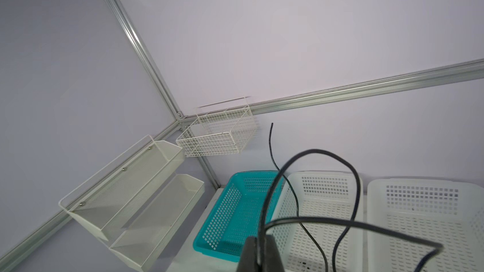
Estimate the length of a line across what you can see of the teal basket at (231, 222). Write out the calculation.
Physical span ~ 35.5 cm
Opposite edges: (214, 257), (263, 170)
Apparent span = sqrt((263 - 214)**2 + (257 - 170)**2) = 100 px
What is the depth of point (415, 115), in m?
0.528
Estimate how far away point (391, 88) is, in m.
0.500
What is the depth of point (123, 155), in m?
0.685
